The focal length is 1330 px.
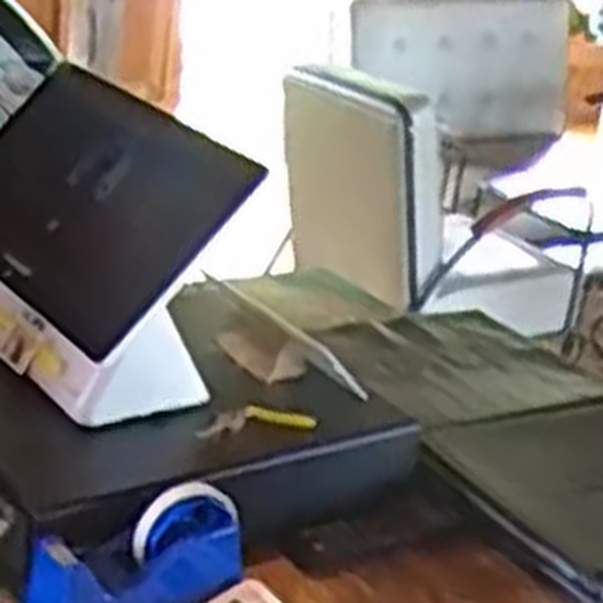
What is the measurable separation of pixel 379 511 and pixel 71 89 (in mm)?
452

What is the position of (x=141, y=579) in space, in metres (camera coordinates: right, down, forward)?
(-0.116, 0.203, 0.965)

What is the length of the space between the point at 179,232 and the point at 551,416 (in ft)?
1.587

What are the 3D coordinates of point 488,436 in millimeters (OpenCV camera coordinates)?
(170, 123, 1231)

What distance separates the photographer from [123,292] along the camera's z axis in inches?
39.44

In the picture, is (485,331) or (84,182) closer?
(84,182)

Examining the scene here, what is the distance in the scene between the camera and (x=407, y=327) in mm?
1524

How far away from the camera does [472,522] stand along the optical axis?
3.712 feet

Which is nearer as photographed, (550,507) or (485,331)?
(550,507)

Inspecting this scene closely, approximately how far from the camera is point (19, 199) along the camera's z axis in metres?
1.138

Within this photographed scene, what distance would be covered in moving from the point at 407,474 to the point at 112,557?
0.271 meters

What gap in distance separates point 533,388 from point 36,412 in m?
0.530

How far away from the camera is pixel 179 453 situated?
111.3cm

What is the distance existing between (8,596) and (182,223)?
318 mm

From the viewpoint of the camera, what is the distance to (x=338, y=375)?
1211mm

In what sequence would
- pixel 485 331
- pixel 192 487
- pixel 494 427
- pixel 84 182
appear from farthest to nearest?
1. pixel 485 331
2. pixel 494 427
3. pixel 84 182
4. pixel 192 487

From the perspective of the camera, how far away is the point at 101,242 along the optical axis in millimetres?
1057

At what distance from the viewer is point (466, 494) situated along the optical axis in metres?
1.138

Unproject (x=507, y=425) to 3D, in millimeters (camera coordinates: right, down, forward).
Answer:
(192, 117, 1268)

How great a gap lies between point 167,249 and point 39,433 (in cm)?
23.8

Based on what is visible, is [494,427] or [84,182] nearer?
[84,182]

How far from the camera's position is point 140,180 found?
108.1cm

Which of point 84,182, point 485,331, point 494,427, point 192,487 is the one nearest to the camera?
point 192,487
